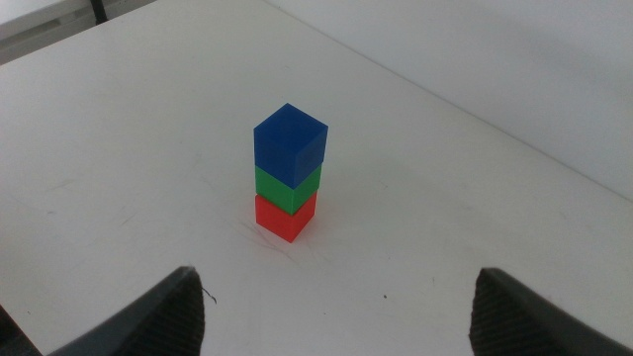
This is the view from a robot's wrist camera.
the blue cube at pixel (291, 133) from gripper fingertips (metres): 0.305
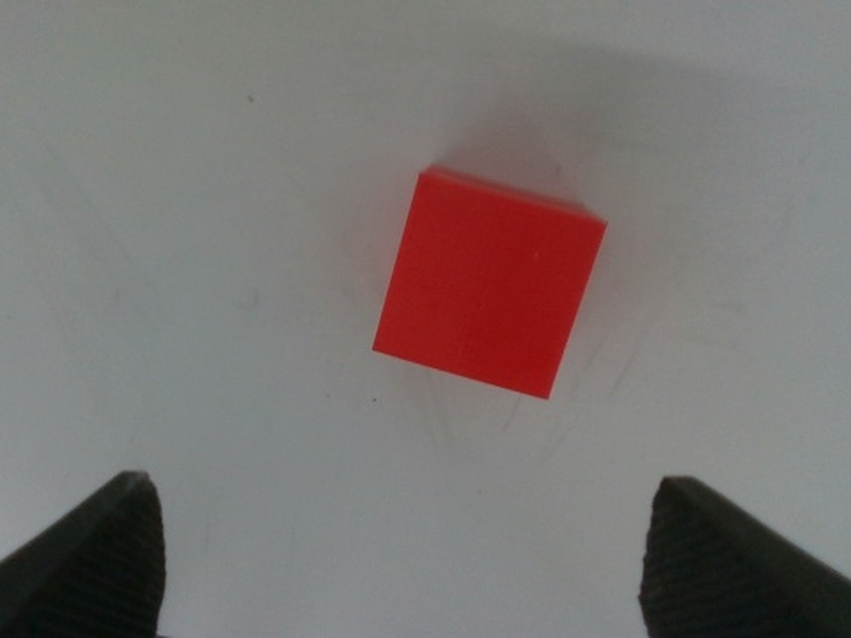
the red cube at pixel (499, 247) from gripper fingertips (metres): 0.102
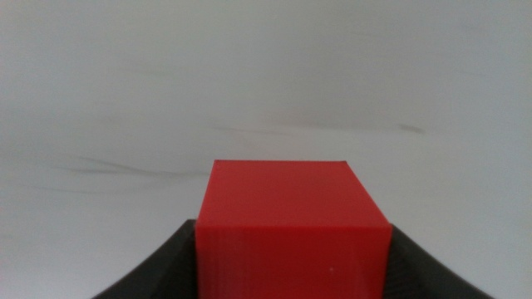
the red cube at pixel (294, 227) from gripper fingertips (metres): 0.015
